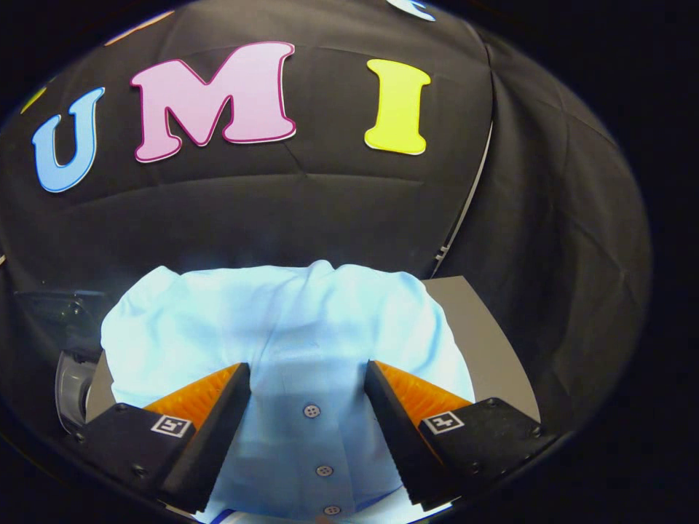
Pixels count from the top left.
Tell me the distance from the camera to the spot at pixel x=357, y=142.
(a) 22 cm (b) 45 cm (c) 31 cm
(b) 45 cm

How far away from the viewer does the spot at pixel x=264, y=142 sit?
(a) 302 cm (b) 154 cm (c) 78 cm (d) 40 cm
(d) 40 cm

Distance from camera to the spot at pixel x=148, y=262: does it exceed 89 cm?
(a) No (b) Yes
(a) No

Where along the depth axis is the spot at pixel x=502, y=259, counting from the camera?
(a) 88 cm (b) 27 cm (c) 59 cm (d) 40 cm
(c) 59 cm

